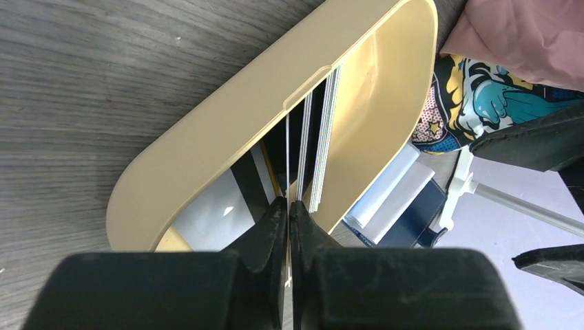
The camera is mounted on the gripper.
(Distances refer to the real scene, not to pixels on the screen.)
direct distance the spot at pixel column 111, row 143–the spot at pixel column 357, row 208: 8 inches.
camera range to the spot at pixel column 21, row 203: 4 inches.
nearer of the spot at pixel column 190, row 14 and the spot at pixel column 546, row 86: The spot at pixel column 190, row 14.
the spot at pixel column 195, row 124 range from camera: 4 inches.
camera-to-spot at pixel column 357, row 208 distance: 11 inches.
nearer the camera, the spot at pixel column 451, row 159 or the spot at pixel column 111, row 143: The spot at pixel column 111, row 143.
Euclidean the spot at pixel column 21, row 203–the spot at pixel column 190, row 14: 3 inches.
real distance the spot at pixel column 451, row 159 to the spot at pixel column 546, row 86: 11 inches.
